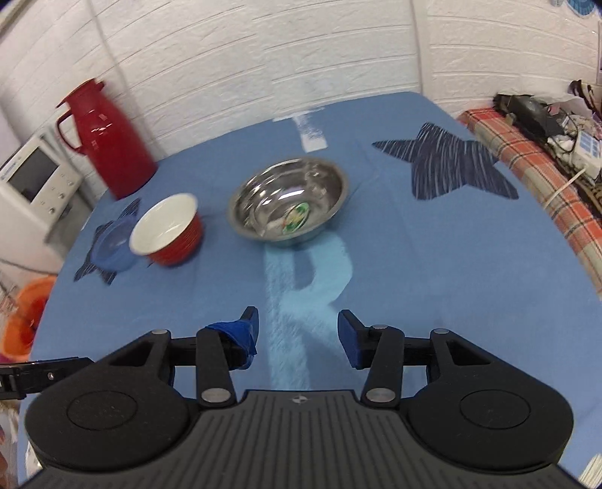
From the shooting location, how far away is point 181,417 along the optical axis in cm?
4.6

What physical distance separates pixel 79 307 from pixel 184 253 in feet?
0.811

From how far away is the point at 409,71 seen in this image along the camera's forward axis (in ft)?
1.773

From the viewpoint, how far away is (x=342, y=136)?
0.477m

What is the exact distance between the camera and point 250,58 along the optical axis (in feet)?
1.654

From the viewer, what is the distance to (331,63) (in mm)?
527

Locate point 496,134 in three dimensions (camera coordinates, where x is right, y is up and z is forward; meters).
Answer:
(0.469, 0.265, 0.514)

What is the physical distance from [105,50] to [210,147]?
15.00 inches

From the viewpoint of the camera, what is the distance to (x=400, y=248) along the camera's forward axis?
28.8cm

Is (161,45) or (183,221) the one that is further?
(161,45)

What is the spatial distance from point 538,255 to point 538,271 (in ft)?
0.068

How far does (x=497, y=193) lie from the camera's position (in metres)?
0.299

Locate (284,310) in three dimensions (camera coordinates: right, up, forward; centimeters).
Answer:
(-1.6, -6.5, 27.6)

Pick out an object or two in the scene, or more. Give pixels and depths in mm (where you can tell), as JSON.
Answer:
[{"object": "blue bowl", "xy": [111, 249]}, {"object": "thermos", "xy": [105, 137], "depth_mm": 481}, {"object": "steel bowl", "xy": [287, 205], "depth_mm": 365}, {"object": "red bowl", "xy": [167, 227], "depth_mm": 387}]

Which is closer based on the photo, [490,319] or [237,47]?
[490,319]

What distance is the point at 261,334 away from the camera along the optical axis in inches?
10.42

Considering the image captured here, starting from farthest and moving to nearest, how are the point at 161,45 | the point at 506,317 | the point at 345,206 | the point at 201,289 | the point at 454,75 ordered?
1. the point at 454,75
2. the point at 161,45
3. the point at 345,206
4. the point at 201,289
5. the point at 506,317

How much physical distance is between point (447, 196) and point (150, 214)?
412 mm
